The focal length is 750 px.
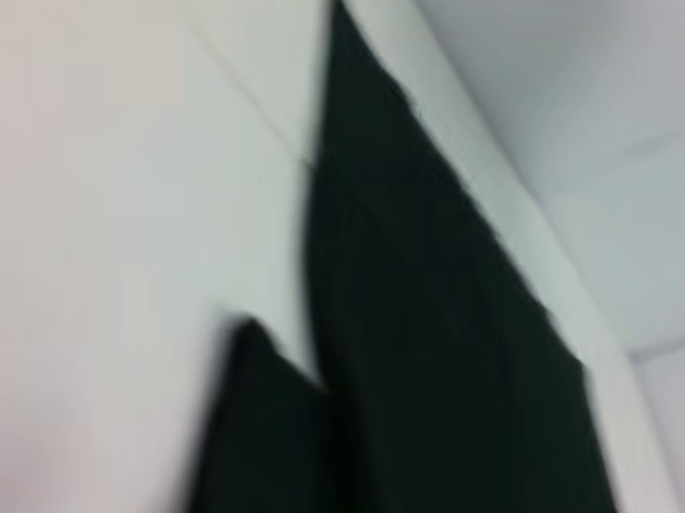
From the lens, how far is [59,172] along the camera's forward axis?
240mm

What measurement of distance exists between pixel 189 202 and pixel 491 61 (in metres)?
0.753

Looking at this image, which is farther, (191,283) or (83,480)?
(191,283)

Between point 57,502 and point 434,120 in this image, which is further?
point 434,120

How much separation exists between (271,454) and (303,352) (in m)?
0.061

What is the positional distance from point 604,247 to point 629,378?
0.653ft

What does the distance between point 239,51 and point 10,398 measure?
256mm

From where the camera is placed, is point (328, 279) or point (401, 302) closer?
point (328, 279)

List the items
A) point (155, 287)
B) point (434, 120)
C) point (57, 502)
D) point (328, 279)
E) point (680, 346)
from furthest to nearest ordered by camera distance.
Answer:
point (680, 346)
point (434, 120)
point (328, 279)
point (155, 287)
point (57, 502)

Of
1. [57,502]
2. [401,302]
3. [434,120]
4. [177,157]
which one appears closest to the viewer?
[57,502]

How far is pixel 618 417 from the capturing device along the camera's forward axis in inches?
36.65

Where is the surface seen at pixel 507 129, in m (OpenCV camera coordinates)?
(0.224, -0.173, 1.028)

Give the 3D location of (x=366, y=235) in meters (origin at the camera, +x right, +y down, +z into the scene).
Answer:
(0.014, -0.012, 0.446)

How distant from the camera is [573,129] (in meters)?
1.027

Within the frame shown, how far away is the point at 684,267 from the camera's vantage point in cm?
116.9

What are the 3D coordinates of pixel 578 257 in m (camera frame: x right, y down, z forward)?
(0.359, 0.002, 1.159)

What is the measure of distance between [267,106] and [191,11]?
0.062 metres

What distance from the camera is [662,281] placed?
3.897 feet

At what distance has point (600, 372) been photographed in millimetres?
949

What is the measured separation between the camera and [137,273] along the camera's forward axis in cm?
25.4

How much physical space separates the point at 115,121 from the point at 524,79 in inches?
31.38

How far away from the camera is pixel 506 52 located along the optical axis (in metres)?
0.963

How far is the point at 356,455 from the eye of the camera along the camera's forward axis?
1.084 feet
